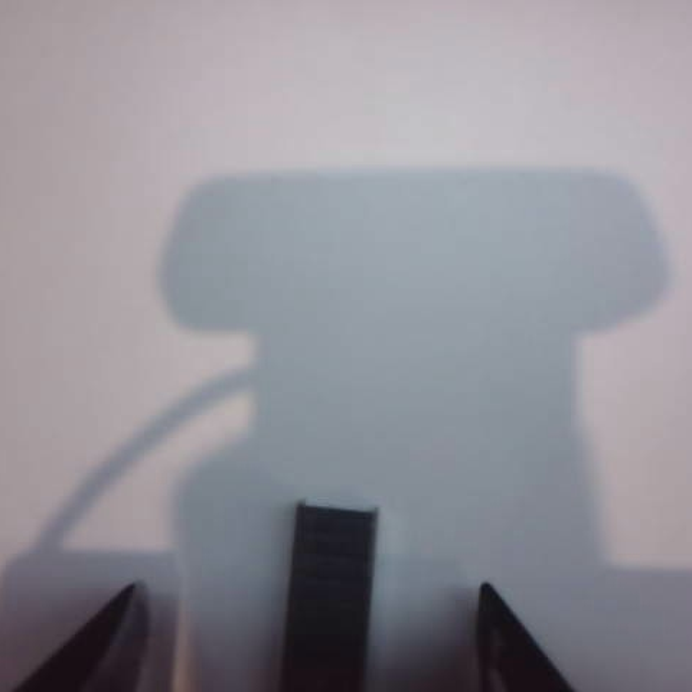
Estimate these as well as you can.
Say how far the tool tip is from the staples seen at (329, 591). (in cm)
0.4 centimeters
